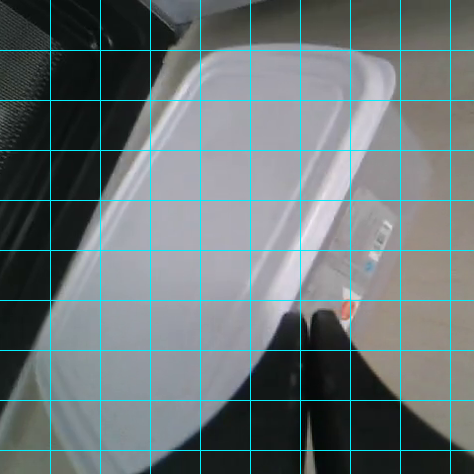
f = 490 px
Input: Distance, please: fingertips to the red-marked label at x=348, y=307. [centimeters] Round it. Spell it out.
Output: Seven centimetres.
